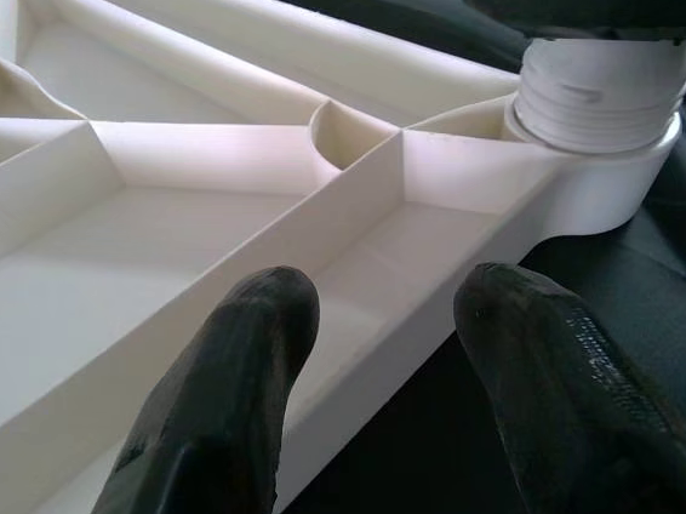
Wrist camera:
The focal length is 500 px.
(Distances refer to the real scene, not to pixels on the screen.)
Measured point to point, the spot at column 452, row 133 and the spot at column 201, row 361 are 10 cm apart.
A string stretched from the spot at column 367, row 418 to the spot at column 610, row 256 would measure 9 cm.
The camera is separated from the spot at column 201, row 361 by 6 cm.
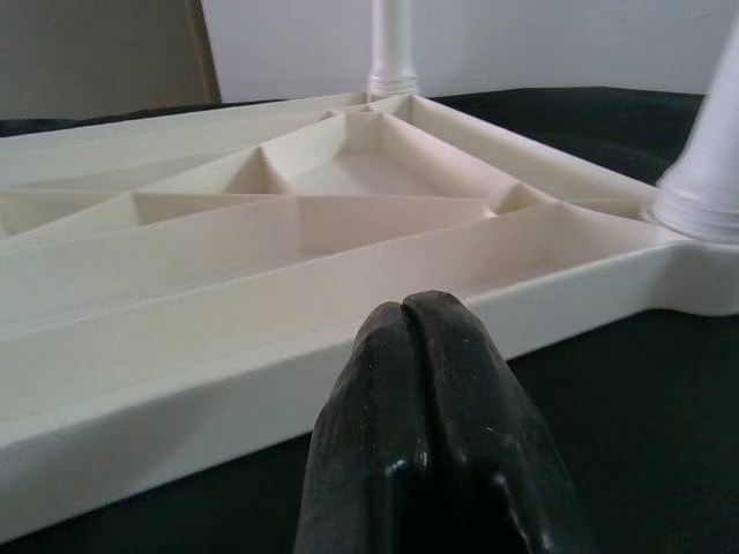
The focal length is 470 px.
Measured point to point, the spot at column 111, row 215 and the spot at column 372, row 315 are 19 cm apart.
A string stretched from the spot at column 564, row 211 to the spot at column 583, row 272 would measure 6 cm.
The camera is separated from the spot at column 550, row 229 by 22 cm.
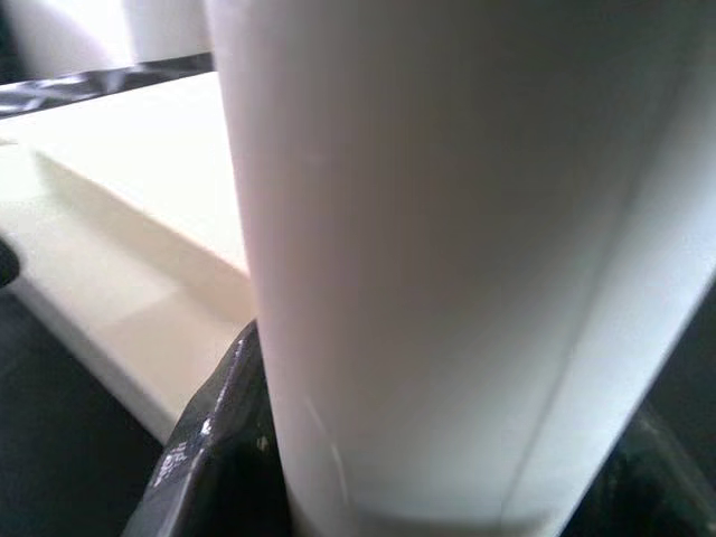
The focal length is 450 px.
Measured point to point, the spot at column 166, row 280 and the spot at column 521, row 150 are 21 cm apart.
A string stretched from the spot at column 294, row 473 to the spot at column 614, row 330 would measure 4 cm.
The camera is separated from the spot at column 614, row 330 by 5 cm.
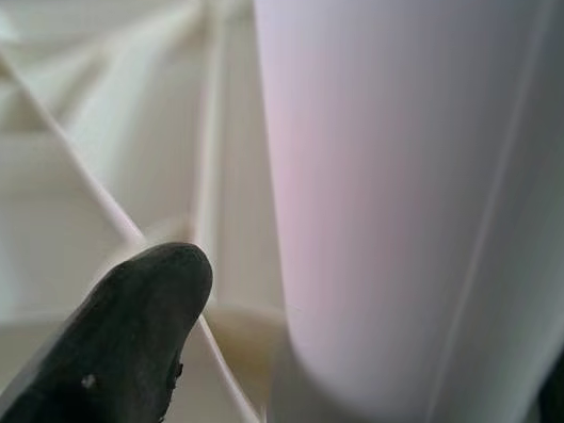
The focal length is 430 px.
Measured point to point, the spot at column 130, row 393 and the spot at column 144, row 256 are 3 cm apart.
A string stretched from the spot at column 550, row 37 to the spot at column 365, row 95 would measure 2 cm.
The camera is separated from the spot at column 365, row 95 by 5 cm.
